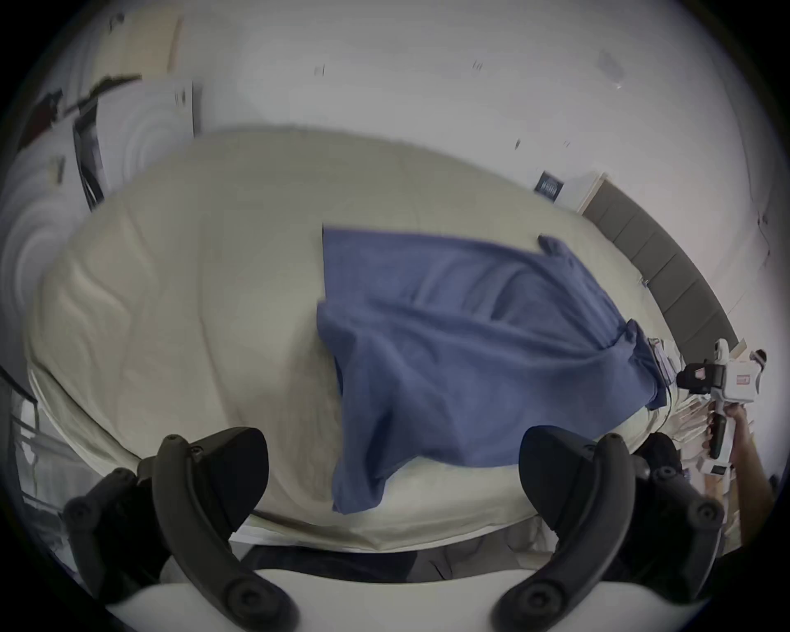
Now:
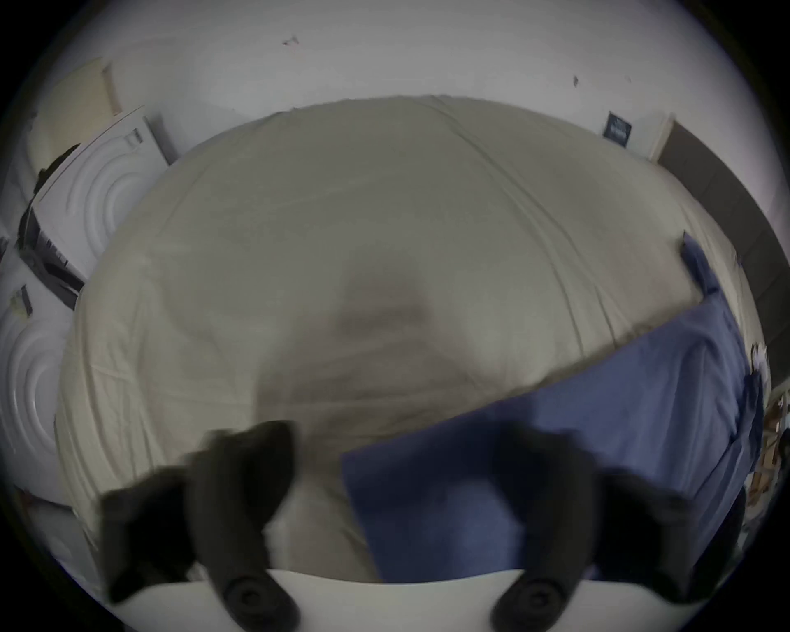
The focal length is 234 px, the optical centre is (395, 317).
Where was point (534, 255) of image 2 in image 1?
[428, 224]
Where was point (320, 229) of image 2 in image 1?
[348, 199]
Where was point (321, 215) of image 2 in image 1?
[348, 195]
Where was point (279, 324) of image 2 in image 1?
[331, 216]
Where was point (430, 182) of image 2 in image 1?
[394, 197]
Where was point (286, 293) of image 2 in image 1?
[334, 210]
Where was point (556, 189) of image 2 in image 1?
[455, 212]
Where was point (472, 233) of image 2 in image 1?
[405, 213]
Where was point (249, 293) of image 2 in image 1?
[317, 207]
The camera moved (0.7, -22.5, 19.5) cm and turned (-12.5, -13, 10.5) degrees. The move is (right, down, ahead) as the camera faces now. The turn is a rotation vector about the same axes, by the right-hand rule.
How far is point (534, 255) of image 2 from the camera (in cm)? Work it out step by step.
Same point in image 1: (428, 224)
Lens distortion: too large to triangulate
Depth by eye ≈ 14.4 cm
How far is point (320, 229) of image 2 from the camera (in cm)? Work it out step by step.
Same point in image 1: (348, 199)
Lens distortion: too large to triangulate
Depth by eye ≈ 16.1 cm
